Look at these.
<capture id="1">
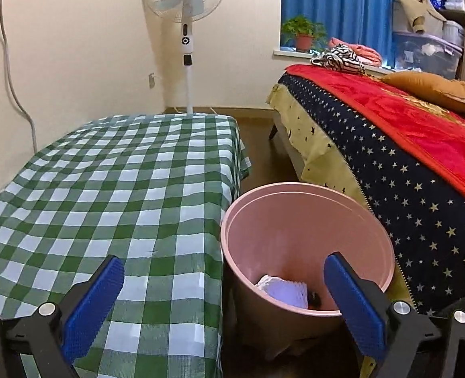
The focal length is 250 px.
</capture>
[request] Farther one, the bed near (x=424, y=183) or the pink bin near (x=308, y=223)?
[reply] pink bin
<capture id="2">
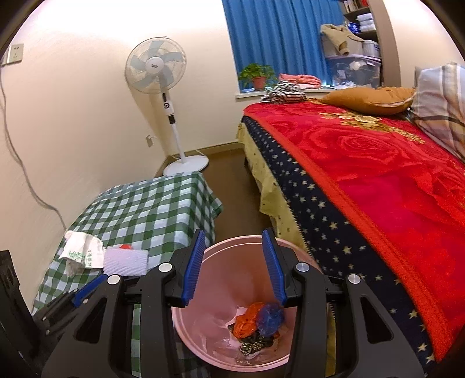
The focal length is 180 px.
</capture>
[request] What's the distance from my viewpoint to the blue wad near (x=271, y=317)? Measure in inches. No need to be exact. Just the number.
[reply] 14
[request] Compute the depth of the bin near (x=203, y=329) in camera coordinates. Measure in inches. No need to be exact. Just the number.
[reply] 11
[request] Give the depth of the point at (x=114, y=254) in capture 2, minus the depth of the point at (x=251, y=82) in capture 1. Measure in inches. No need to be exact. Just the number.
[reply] -52
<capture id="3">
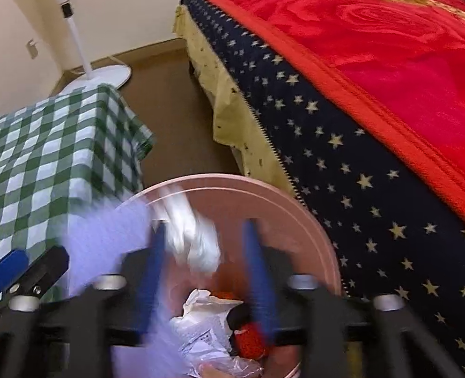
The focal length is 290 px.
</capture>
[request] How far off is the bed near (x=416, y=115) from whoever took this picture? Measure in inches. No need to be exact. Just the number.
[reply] 6
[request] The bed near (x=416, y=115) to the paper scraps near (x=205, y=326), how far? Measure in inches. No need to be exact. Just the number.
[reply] 15
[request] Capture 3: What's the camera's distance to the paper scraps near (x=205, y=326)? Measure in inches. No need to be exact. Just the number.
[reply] 16
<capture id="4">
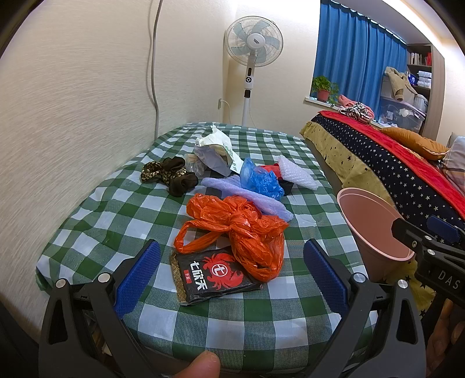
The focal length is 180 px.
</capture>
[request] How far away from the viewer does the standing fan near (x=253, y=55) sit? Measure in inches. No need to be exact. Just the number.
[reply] 43
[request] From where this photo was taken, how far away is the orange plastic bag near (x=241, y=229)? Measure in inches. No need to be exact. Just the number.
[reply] 8
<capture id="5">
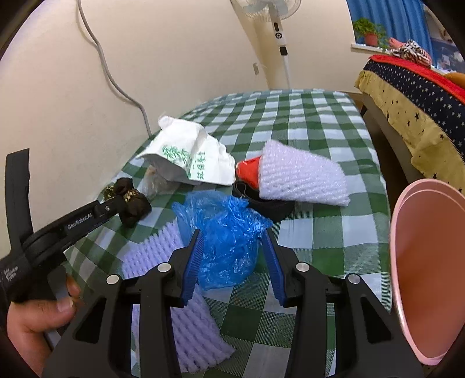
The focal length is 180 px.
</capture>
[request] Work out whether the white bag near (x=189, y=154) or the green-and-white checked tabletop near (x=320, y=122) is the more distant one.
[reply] green-and-white checked tabletop
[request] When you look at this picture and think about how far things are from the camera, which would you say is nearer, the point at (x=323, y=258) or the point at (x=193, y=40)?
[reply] point at (x=323, y=258)
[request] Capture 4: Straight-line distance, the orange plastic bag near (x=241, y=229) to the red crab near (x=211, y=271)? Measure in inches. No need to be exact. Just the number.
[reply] 2
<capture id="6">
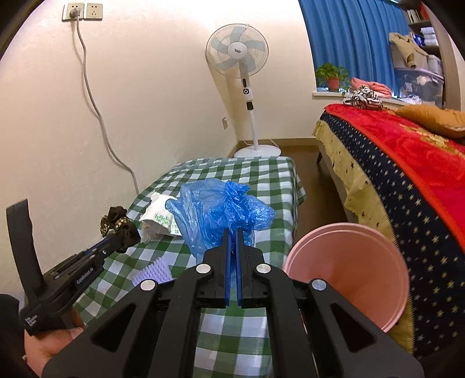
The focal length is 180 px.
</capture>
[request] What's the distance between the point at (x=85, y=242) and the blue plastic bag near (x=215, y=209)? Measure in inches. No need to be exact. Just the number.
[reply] 18
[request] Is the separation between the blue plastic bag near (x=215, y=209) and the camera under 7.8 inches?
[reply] yes
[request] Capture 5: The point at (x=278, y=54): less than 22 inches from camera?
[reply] no
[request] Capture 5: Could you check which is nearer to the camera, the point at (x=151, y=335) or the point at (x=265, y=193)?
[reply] point at (x=151, y=335)
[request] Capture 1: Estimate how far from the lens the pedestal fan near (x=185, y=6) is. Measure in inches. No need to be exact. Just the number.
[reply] 42
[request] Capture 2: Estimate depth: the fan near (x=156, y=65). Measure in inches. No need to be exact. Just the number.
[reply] 35
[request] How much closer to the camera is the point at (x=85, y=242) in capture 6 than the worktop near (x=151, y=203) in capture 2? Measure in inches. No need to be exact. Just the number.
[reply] 6
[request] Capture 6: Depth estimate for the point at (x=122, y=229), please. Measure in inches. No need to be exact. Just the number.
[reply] 8
